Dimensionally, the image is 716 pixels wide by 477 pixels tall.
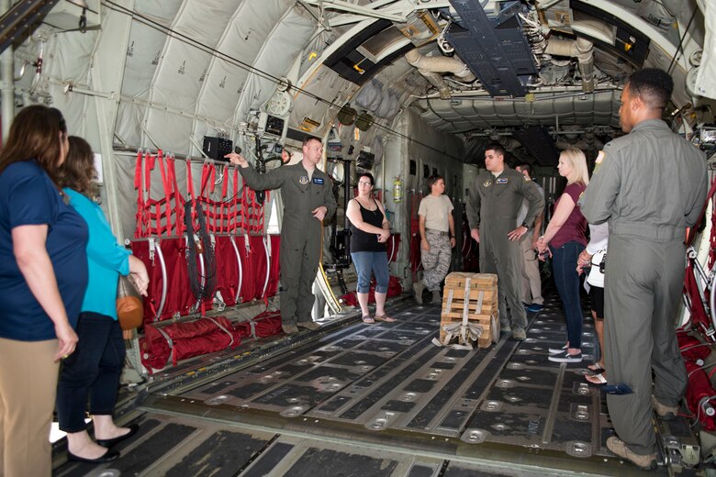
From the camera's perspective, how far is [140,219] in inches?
204

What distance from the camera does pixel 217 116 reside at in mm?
6125

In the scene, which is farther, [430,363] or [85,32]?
[430,363]

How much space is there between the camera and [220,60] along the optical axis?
587 cm

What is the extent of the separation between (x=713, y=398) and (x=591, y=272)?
44.9 inches

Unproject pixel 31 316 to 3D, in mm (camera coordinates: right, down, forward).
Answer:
(-1441, 347, 2373)

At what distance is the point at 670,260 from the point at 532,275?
228 inches

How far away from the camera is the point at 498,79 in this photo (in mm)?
8781

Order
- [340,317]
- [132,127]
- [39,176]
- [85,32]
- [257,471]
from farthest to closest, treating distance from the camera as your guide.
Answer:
1. [340,317]
2. [132,127]
3. [85,32]
4. [257,471]
5. [39,176]

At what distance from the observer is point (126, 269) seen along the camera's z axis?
3.25 metres

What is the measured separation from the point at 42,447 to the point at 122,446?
3.26 ft

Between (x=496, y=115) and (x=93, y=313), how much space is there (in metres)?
9.61

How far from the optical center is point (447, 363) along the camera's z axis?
5.33m

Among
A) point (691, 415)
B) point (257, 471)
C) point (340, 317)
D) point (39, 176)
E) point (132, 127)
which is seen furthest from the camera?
point (340, 317)

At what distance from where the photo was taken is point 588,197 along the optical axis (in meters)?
3.14

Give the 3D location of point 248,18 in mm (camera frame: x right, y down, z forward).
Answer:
(-1197, -2398, 5863)

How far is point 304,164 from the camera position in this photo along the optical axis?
6.64 metres

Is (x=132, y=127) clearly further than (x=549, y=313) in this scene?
No

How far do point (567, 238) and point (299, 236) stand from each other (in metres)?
3.02

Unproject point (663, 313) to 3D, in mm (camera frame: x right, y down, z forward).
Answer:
(1739, 426, 3062)

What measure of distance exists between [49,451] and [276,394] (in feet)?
6.50

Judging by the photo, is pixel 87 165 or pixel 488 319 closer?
pixel 87 165

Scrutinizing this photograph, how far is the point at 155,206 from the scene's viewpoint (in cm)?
541
